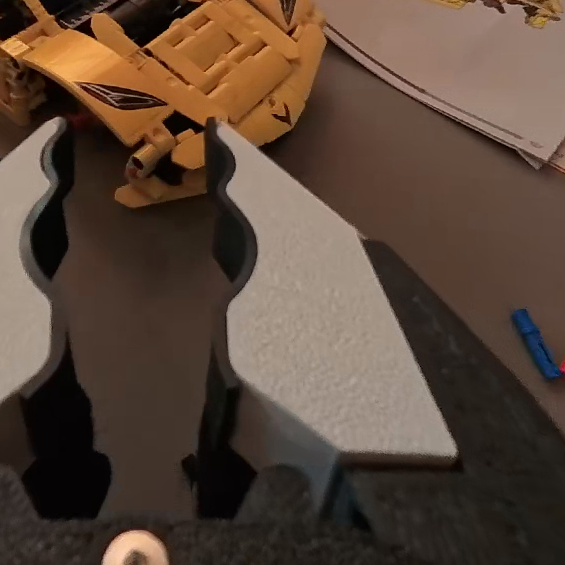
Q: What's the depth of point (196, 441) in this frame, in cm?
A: 18.1 centimetres
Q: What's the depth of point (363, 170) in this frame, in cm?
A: 24.6 centimetres
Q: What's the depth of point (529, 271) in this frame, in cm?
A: 24.1 centimetres
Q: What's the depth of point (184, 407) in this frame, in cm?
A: 18.5 centimetres
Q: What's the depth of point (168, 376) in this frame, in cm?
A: 18.8 centimetres
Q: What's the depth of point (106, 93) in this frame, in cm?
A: 17.5 centimetres
